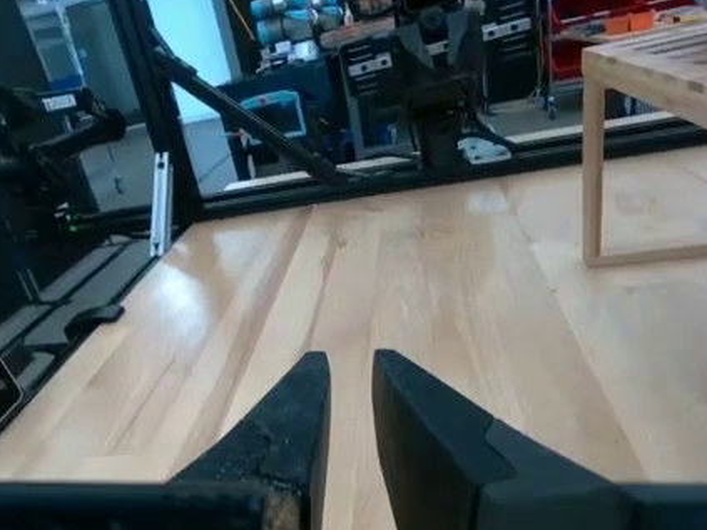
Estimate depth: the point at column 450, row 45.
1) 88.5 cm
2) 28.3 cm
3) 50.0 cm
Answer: 3)
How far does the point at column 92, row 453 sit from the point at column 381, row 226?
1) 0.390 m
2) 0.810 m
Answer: 1)
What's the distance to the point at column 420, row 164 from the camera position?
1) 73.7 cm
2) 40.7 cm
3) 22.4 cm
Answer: 1)
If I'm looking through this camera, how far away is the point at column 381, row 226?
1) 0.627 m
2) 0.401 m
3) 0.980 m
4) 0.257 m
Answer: 1)
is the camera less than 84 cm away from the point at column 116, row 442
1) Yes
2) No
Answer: 1)
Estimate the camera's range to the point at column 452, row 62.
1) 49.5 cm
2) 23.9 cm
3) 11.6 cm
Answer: 1)
